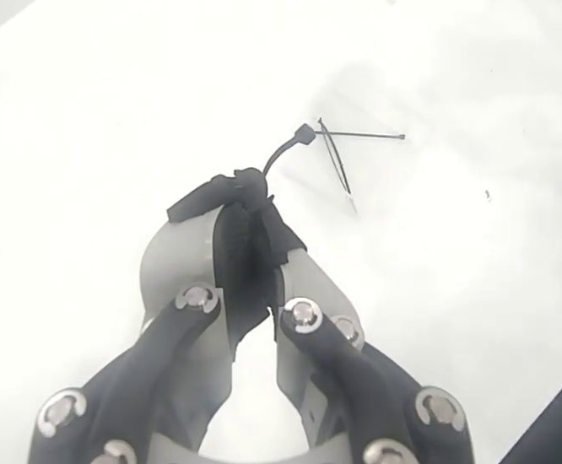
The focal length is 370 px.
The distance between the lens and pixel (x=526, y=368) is 407 mm.
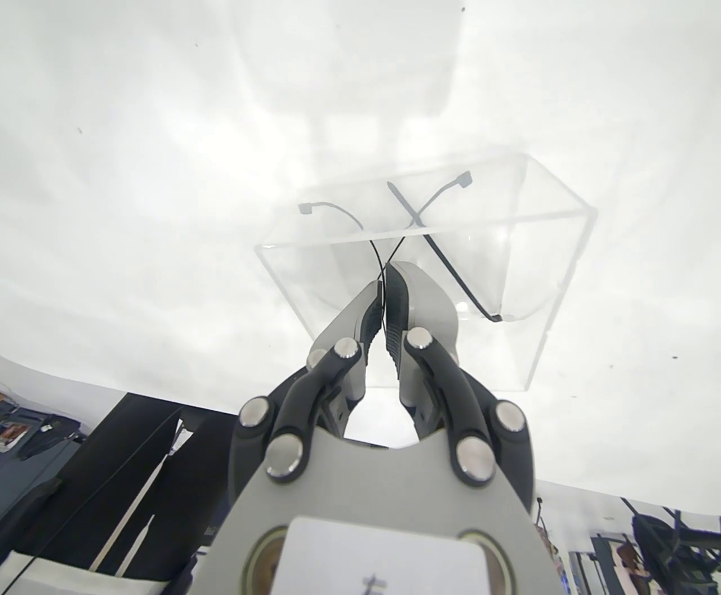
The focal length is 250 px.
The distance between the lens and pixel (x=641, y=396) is 186 mm.
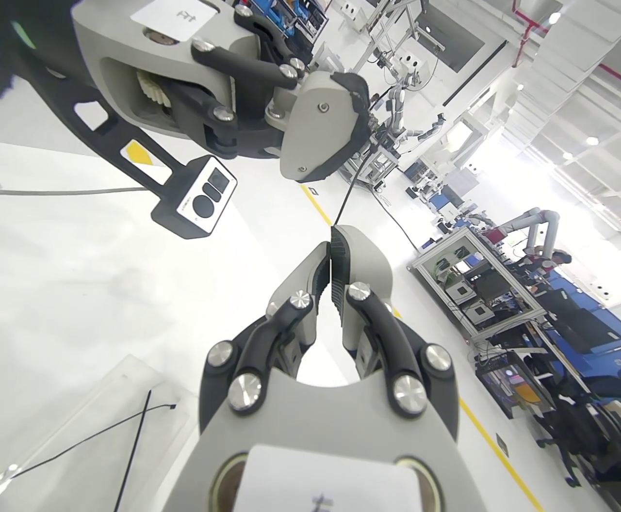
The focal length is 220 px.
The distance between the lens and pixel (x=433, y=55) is 4590 mm.
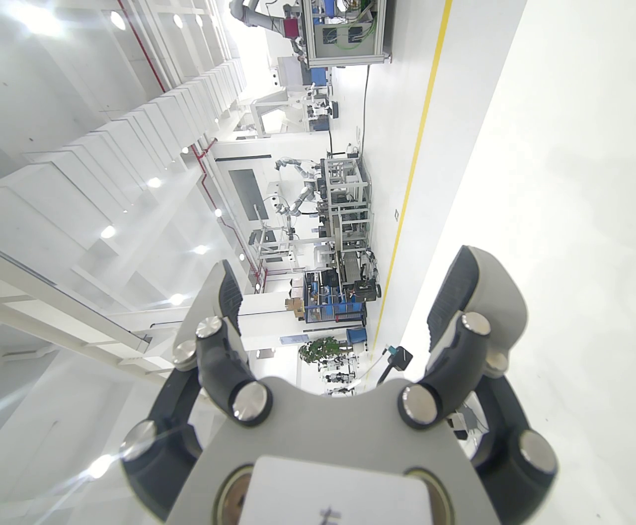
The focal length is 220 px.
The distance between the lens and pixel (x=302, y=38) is 2597 mm.
